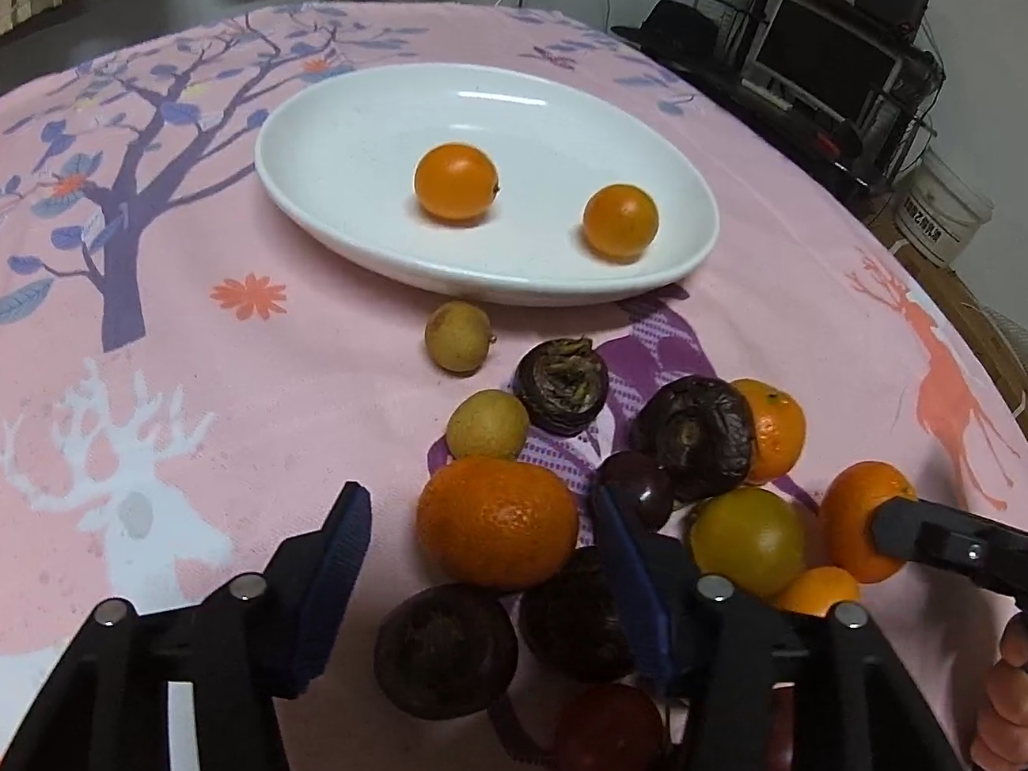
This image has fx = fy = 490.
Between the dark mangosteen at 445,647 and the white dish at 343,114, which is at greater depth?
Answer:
the white dish
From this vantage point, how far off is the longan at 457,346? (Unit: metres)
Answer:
0.170 metres
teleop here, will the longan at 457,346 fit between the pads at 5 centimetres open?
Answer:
yep
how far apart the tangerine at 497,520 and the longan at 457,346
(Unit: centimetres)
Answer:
7.2 centimetres
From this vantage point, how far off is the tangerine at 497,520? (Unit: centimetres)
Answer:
11.4 centimetres
